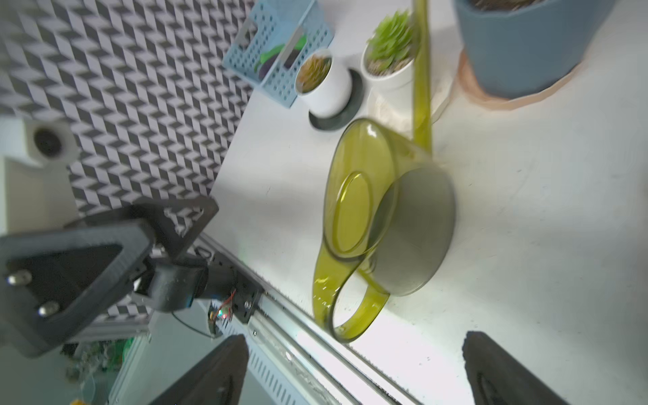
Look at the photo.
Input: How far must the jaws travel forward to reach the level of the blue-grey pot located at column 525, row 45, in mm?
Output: 172 millimeters
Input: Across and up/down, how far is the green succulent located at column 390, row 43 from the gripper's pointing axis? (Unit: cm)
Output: Right by 5.7 centimeters; up by 13.3 centimeters
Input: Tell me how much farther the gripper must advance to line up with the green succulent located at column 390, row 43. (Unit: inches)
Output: 9.9 inches
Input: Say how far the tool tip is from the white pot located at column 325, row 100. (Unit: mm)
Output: 374 millimeters
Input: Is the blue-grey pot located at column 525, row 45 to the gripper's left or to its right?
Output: Right
